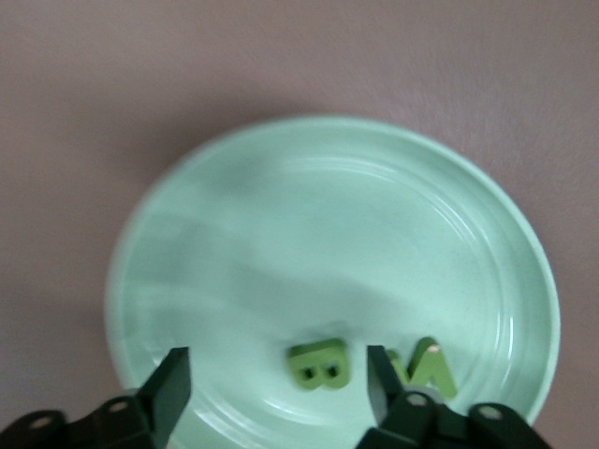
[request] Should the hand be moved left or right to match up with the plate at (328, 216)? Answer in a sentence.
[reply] Aligning the TCP with the plate at (328, 216) requires a shift to the right.
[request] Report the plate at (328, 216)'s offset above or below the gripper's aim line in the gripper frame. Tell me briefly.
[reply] Go 6.3 cm up.
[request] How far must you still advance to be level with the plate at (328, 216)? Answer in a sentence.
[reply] The forward distance from the fingertips along the approach axis to the plate at (328, 216) is 1.2 cm.
